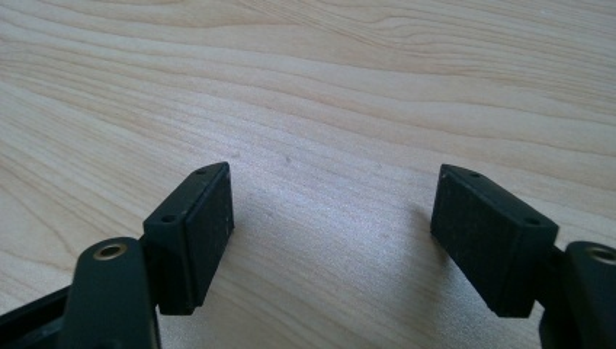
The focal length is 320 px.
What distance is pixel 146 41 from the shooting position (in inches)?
5.76

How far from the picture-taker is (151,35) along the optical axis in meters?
0.149

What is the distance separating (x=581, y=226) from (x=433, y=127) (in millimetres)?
58

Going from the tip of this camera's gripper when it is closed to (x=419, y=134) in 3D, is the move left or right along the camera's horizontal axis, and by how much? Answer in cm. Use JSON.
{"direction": "right", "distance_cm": 3.4}

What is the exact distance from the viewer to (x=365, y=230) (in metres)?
0.104

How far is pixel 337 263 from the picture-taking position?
98mm

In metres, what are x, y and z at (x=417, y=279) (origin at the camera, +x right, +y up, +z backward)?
(0.034, -0.032, -0.096)

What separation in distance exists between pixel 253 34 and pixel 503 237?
0.436 ft

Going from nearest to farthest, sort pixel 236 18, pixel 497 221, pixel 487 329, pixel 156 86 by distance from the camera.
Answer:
pixel 497 221 → pixel 487 329 → pixel 156 86 → pixel 236 18

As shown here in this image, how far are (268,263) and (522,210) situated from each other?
0.069 m

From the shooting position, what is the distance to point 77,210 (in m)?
0.107

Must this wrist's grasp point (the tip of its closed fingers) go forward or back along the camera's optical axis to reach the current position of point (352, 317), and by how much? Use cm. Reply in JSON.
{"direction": "back", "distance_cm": 2.1}

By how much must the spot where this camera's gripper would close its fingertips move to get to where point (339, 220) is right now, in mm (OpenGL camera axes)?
(2, -9, 7)

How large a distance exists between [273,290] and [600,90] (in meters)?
0.155

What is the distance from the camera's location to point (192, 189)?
0.071 m

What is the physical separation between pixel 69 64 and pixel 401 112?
0.146m

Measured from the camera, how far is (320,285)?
9.5 cm

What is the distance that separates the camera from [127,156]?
0.117 meters

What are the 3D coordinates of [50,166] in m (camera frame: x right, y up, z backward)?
(-0.094, 0.003, -0.115)

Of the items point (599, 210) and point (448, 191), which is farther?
point (599, 210)

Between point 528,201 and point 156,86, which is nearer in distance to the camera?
point 528,201

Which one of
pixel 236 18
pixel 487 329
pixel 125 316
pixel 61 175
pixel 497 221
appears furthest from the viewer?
pixel 236 18

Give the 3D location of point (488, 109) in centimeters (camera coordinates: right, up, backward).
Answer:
(7.4, 2.6, -12.7)

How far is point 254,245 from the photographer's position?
0.332ft

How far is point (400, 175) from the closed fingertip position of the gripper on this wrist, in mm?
25

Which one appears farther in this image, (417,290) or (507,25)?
(507,25)
